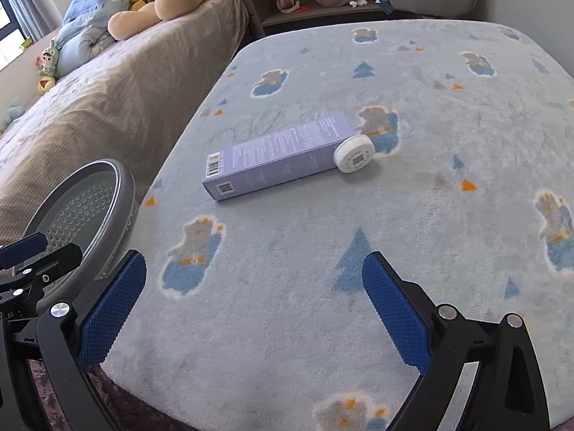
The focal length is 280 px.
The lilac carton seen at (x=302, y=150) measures 5.0 centimetres across.
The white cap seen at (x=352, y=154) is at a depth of 22.7 centimetres.
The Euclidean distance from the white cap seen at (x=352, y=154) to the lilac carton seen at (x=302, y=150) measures 4.5 centimetres.
